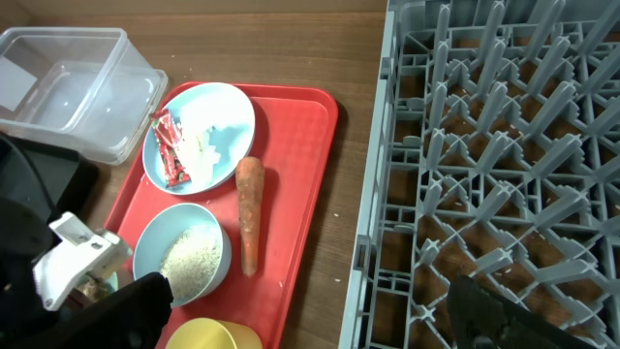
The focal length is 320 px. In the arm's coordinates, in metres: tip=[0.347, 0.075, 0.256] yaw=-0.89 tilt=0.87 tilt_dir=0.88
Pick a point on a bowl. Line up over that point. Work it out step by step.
Bowl: at (184, 216)
Spot straight below the gripper: (356, 304)
Gap right in the image ≈ -0.215 m
Gap up in the image ≈ 0.103 m
Image right, in the arm's axes = (cos(yaw), sin(yaw)) = (cos(-0.89), sin(-0.89)) = (0.629, -0.777)
Image up, in the arm's axes = (-sin(yaw), cos(yaw)) = (0.777, 0.629)
Move = gap right × image right + gap up × image up = -0.215 × (0.629, -0.777) + 0.103 × (0.777, 0.629) = (-0.055, 0.232) m
Target = tip + move = (0.347, 0.075) + (-0.055, 0.232) = (0.292, 0.307) m
Distance to move = √((-0.055)² + 0.232²) = 0.238 m
Already lined up (within 0.02 m)? 0.238 ≥ 0.02, so no
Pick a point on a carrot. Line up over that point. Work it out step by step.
Carrot: at (250, 170)
Spot straight below the gripper: (356, 304)
Gap right in the image ≈ -0.129 m
Gap up in the image ≈ 0.156 m
Image right, in the arm's axes = (cos(yaw), sin(yaw)) = (cos(-0.89), sin(-0.89)) = (0.629, -0.777)
Image up, in the arm's axes = (-sin(yaw), cos(yaw)) = (0.777, 0.629)
Move = gap right × image right + gap up × image up = -0.129 × (0.629, -0.777) + 0.156 × (0.777, 0.629) = (0.040, 0.198) m
Target = tip + move = (0.347, 0.075) + (0.040, 0.198) = (0.387, 0.273) m
Distance to move = √(0.040² + 0.198²) = 0.202 m
Already lined up (within 0.02 m)? 0.202 ≥ 0.02, so no
